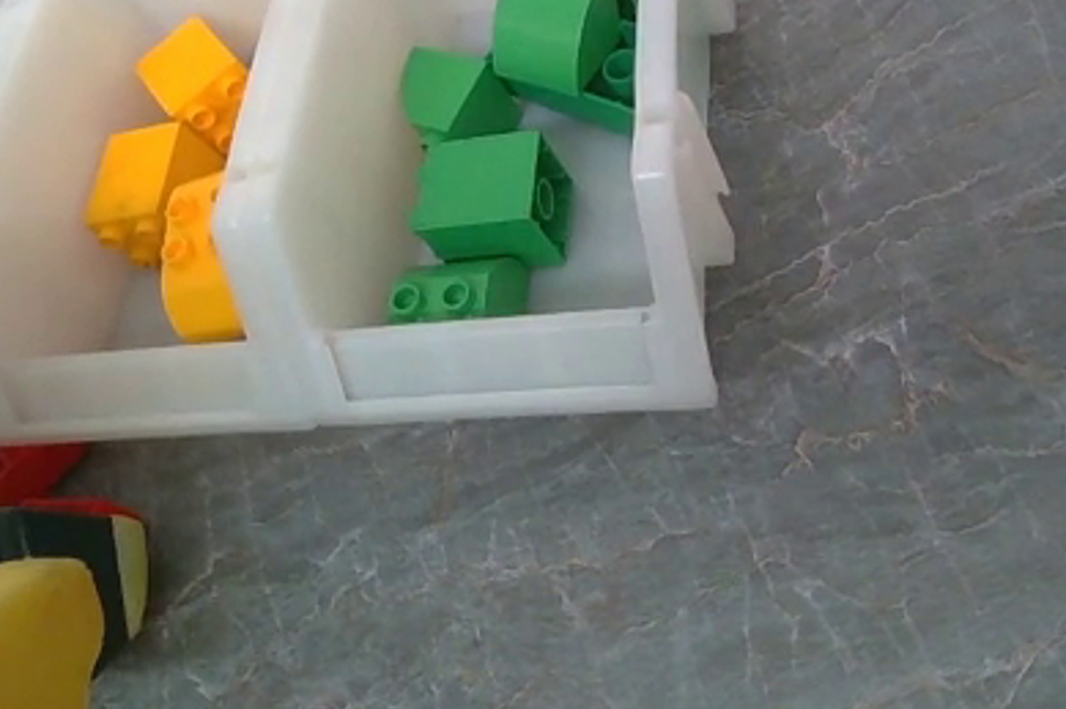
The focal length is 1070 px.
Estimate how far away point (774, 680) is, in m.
0.27
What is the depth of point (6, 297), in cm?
33.7
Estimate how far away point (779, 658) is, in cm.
26.8
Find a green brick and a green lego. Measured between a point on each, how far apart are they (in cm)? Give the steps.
Green brick: at (453, 97), depth ≈ 34.8 cm
Green lego: at (497, 192), depth ≈ 32.1 cm
Gap across the image ≈ 3.6 cm
Depth gap = 34.8 − 32.1 = 2.7 cm
Straight-line distance = √(gap across the image² + depth gap²) = √(3.6² + 2.7²) = 4.5 cm
